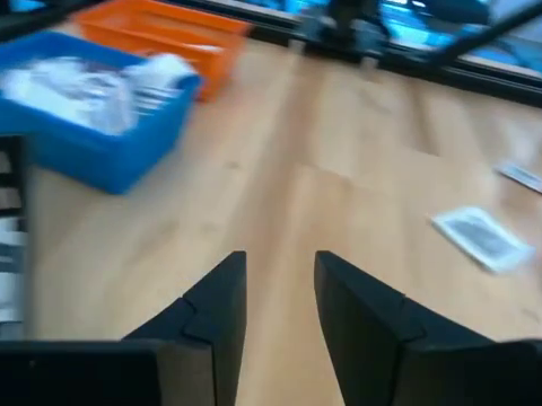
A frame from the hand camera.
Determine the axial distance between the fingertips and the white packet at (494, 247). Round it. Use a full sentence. The forward distance from the fingertips along the gripper's axis to the white packet at (494, 247) is 16 centimeters.
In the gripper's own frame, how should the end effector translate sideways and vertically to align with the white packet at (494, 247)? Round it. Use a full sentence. The in-plane displacement from the gripper axis to the white packet at (494, 247) amounts to 18 centimeters to the right and 7 centimeters down.
